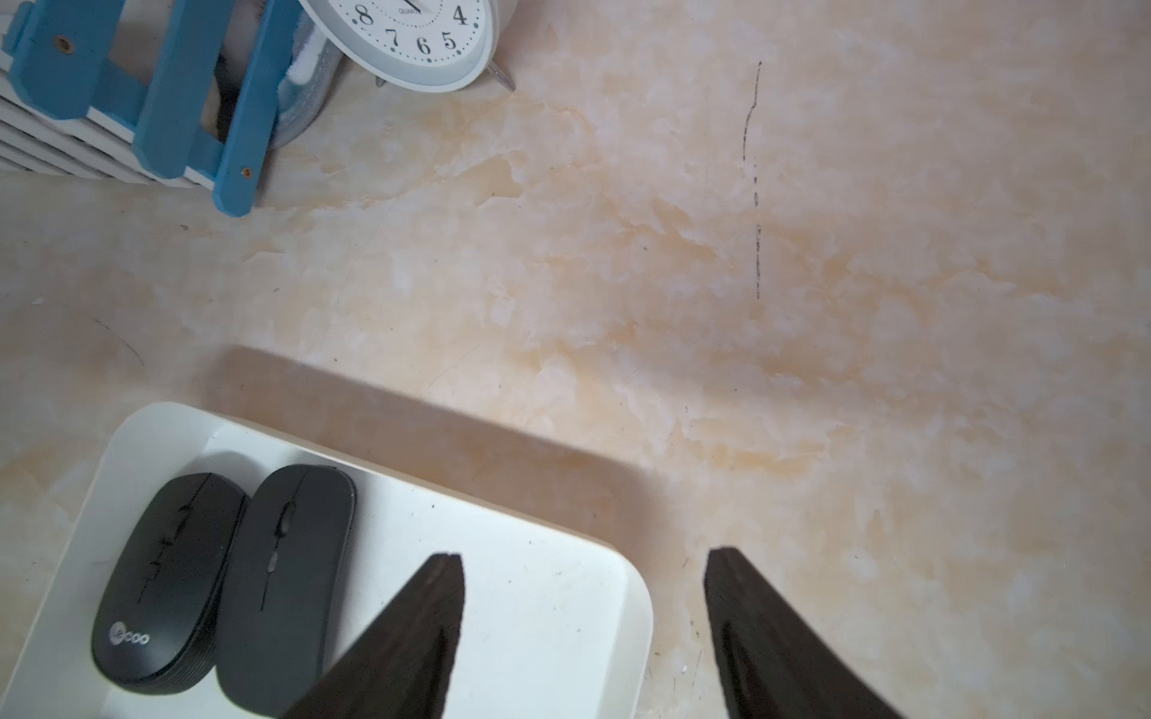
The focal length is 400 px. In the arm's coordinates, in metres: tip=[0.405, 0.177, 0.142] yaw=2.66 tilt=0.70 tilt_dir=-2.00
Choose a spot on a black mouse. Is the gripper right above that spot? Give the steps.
Black mouse: at (153, 633)
Spot straight below the gripper: (590, 512)
Gap right in the image ≈ -0.205 m
Gap up in the image ≈ -0.050 m
Image right, in the arm's axes = (cos(yaw), sin(yaw)) = (cos(2.66), sin(2.66)) = (-0.886, 0.463)
Image up, in the arm's axes = (-sin(yaw), cos(yaw)) = (-0.463, -0.886)
Move = gap right * image right + gap up * image up = -0.205 * (-0.886, 0.463) + (-0.050) * (-0.463, -0.886) = (0.205, -0.051) m
Goal = tip + move = (0.405, 0.177) + (0.205, -0.051) = (0.610, 0.126) m
Distance to move = sqrt(0.205^2 + (-0.051)^2) = 0.211 m
Lined up (within 0.02 m)? 0.211 >= 0.02, so no
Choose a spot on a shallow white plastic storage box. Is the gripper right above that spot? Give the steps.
Shallow white plastic storage box: at (557, 605)
Spot straight below the gripper: (590, 512)
Gap right in the image ≈ -0.017 m
Gap up in the image ≈ -0.043 m
Image right, in the arm's axes = (cos(yaw), sin(yaw)) = (cos(2.66), sin(2.66)) = (-0.886, 0.463)
Image up, in the arm's axes = (-sin(yaw), cos(yaw)) = (-0.463, -0.886)
Move = gap right * image right + gap up * image up = -0.017 * (-0.886, 0.463) + (-0.043) * (-0.463, -0.886) = (0.035, 0.030) m
Goal = tip + move = (0.405, 0.177) + (0.035, 0.030) = (0.440, 0.207) m
Distance to move = sqrt(0.035^2 + 0.030^2) = 0.046 m
Lined up (within 0.02 m)? 0.046 >= 0.02, so no
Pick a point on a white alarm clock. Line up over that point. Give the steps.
White alarm clock: at (425, 43)
Spot straight below the gripper: (590, 512)
Gap right in the image ≈ -0.094 m
Gap up in the image ≈ 0.243 m
Image right, in the arm's axes = (cos(yaw), sin(yaw)) = (cos(2.66), sin(2.66)) = (-0.886, 0.463)
Image up, in the arm's axes = (-sin(yaw), cos(yaw)) = (-0.463, -0.886)
Move = gap right * image right + gap up * image up = -0.094 * (-0.886, 0.463) + 0.243 * (-0.463, -0.886) = (-0.029, -0.259) m
Goal = tip + move = (0.405, 0.177) + (-0.029, -0.259) = (0.376, -0.082) m
Distance to move = sqrt((-0.029)^2 + (-0.259)^2) = 0.261 m
Lined up to begin with (within 0.02 m)? 0.261 >= 0.02, so no
